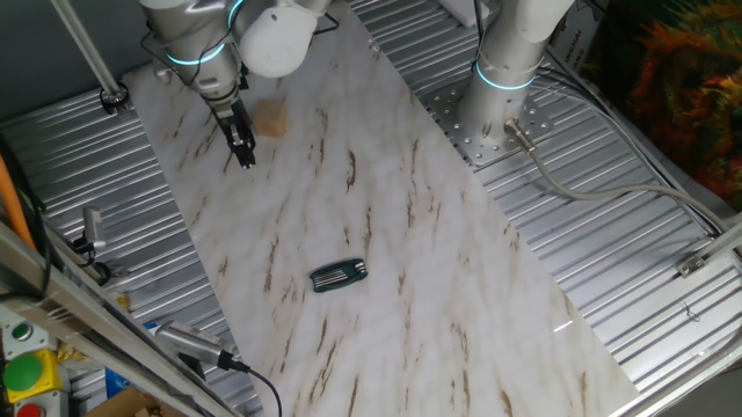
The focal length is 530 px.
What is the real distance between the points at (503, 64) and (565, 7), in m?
0.150
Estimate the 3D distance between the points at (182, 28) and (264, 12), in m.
0.150
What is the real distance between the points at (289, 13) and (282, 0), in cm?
1.8
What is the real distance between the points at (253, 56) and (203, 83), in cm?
18.4
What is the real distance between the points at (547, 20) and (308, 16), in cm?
45.2
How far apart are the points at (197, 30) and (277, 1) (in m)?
0.161
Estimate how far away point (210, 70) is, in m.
0.871
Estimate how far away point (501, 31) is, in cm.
98.9
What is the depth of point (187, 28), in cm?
78.9
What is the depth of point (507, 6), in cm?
94.0
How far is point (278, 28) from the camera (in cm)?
72.7
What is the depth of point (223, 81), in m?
0.905
